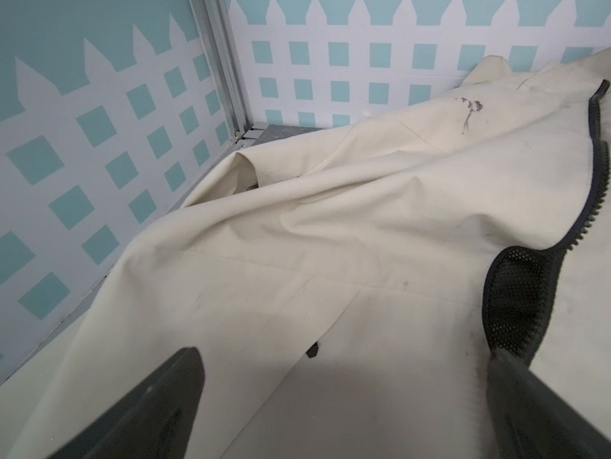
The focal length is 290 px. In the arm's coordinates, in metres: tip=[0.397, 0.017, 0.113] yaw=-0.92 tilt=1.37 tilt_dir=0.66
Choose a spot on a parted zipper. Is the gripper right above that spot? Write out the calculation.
Parted zipper: pixel (597, 183)
Going straight down, the gripper lands at: (347, 447)
Offset right in the image ≈ 0.137 m
Offset up in the image ≈ 0.084 m
Image right, in the arm's axes = (cos(yaw), sin(yaw)) = (cos(-0.92), sin(-0.92)) = (0.606, -0.796)
Image up, in the arm's axes = (-sin(yaw), cos(yaw)) = (0.796, 0.606)
Move = offset right * image right + offset up * image up = 0.137 * (0.606, -0.796) + 0.084 * (0.796, 0.606) = (0.150, -0.058) m
Target = tip + move = (0.397, 0.017) + (0.150, -0.058) = (0.547, -0.041) m
Distance to move = sqrt(0.150^2 + (-0.058)^2) = 0.161 m
Lined up (within 0.02 m)? 0.161 >= 0.02, so no
